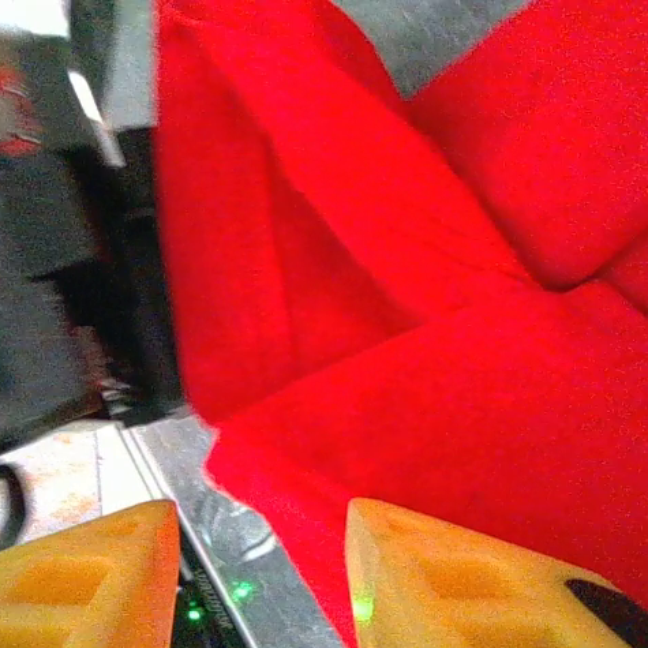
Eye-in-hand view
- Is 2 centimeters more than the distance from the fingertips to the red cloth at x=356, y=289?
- No
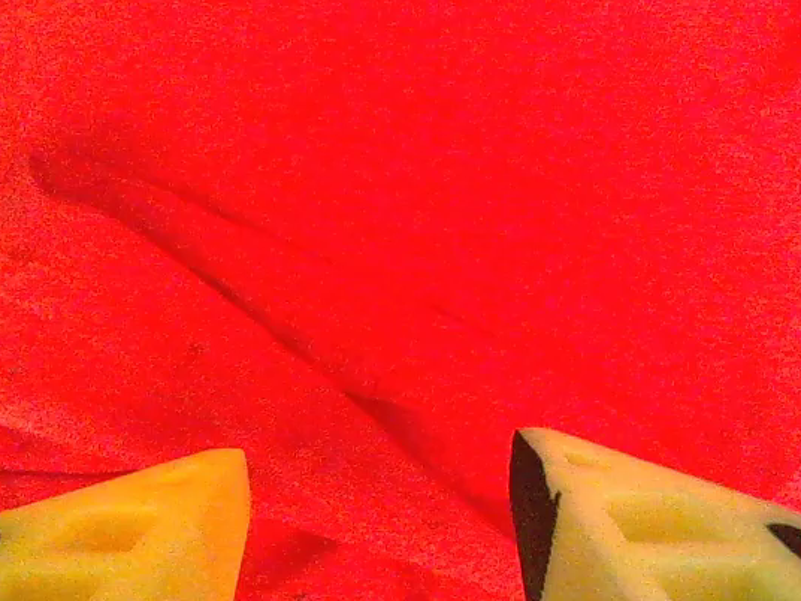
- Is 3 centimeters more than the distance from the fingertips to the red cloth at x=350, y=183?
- No
